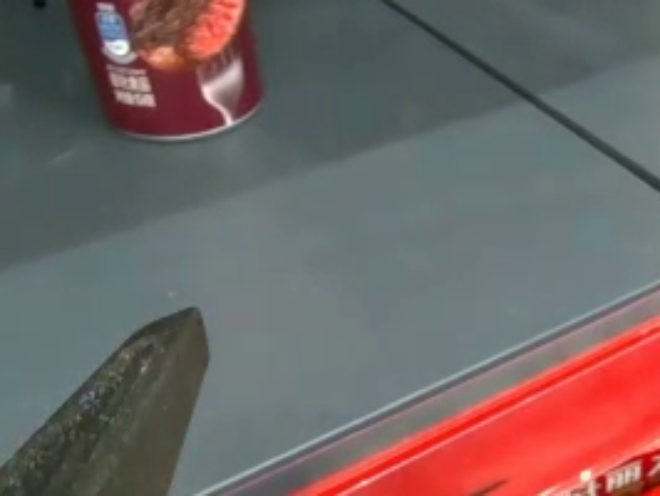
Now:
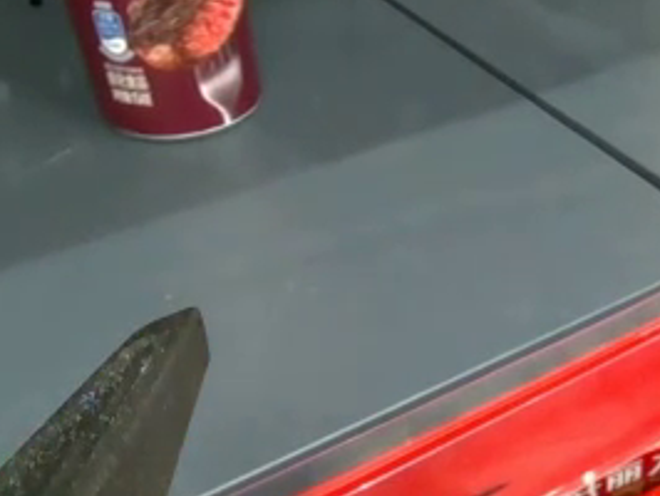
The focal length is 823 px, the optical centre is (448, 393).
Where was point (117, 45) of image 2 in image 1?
[120, 47]
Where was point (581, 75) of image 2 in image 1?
[581, 77]
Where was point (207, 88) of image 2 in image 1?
[208, 89]
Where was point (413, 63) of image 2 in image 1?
[413, 65]
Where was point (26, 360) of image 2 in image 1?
[29, 358]
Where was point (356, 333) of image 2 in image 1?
[356, 332]
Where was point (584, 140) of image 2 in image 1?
[583, 141]
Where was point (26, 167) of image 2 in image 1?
[29, 168]
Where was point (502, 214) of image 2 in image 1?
[501, 214]
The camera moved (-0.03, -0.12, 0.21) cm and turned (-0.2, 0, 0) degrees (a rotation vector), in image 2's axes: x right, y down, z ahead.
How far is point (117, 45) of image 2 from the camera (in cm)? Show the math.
In image 1: (120, 47)
Lens distortion: small
Corrected for the turn = (120, 47) rotated by (0.2, 0, 0) degrees = (120, 44)
Shift in x = 120 - 117 = 3 px, too small to triangulate
Depth ≈ 28.2 cm
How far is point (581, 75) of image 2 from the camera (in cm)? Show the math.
In image 1: (581, 77)
Lens distortion: small
Corrected for the turn = (581, 77) rotated by (0.2, 0, 0) degrees = (581, 74)
Shift in y = 74 - 75 = -1 px, too small to triangulate
Depth ≈ 35.0 cm
